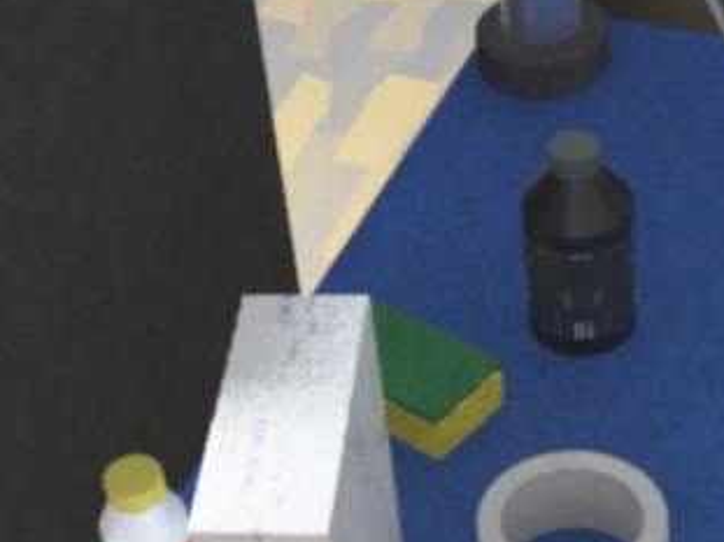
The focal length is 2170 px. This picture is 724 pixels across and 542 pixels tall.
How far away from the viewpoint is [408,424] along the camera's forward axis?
4.099 feet

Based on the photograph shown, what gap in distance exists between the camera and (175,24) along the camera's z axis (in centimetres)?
160.4

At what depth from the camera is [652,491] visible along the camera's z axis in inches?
45.34

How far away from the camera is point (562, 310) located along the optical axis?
50.57 inches

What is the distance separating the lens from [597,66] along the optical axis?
4.926 ft

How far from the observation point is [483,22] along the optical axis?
1.523 m

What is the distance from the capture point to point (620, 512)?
46.37 inches

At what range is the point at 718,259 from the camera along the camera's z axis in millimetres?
1361

